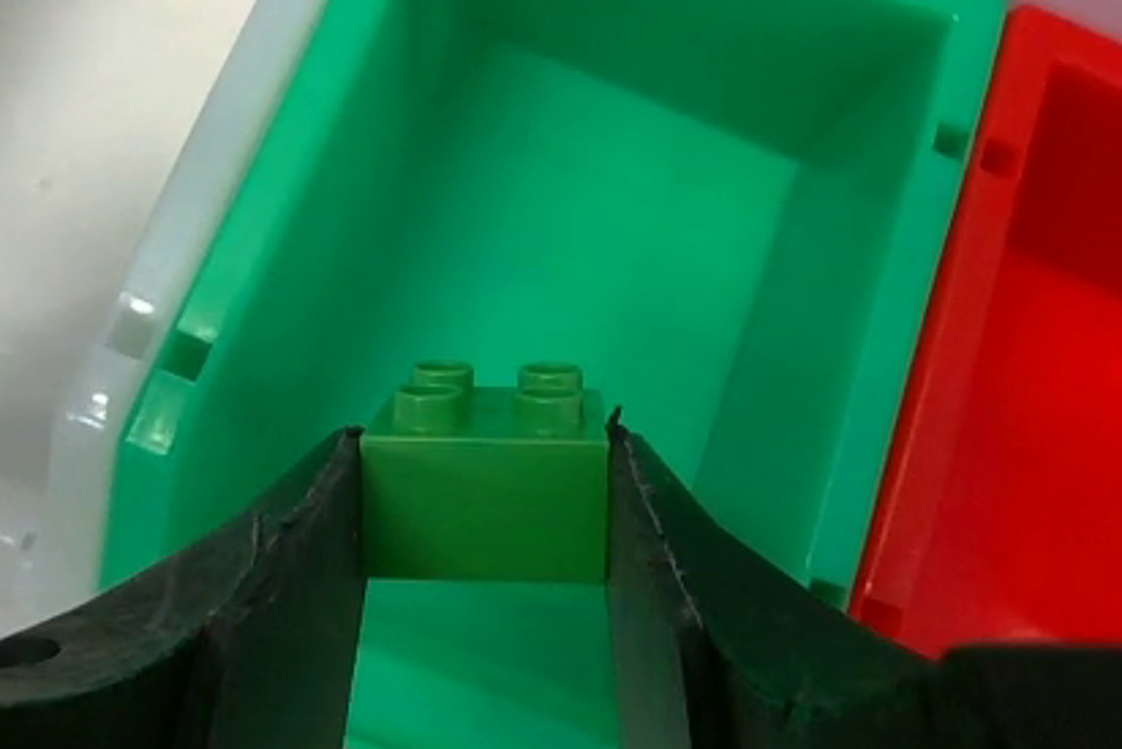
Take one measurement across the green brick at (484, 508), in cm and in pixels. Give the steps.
True size ≈ 2.7 cm
Opposite edges: (484, 388), (484, 578)
Apparent size = 578 − 388 = 190 px
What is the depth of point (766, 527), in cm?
20.2
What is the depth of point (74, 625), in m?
0.084
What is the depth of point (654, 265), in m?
0.267
